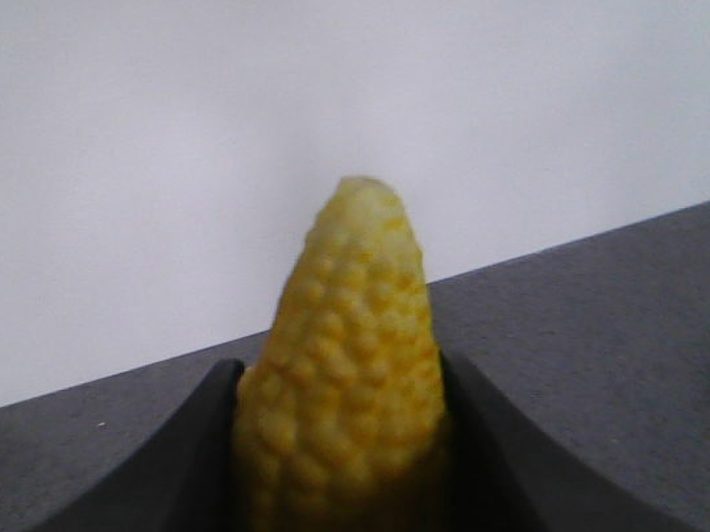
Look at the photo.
Question: the camera and the spot at pixel (647, 499) more than 300 mm apart?
Answer: Yes.

Question: the camera and the spot at pixel (315, 328) more than 200 mm apart?
Answer: No.

Question: the camera and the spot at pixel (418, 165) more than 1000 mm apart?
Answer: No.

Question: the camera and the spot at pixel (373, 120) more than 1000 mm apart?
Answer: No.

